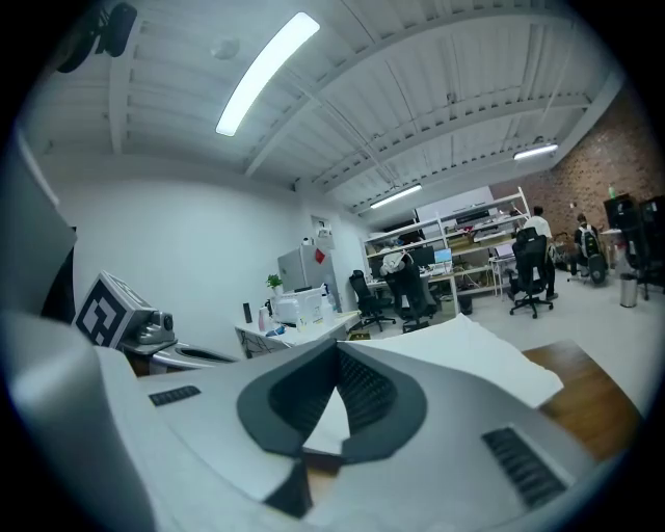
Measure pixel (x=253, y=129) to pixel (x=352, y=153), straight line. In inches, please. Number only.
58.7
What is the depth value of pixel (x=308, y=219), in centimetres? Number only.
245.7
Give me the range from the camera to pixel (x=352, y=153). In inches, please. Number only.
84.6
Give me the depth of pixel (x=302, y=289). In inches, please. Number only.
49.3
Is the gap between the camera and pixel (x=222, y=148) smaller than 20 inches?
No
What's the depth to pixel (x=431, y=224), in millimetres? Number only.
3339
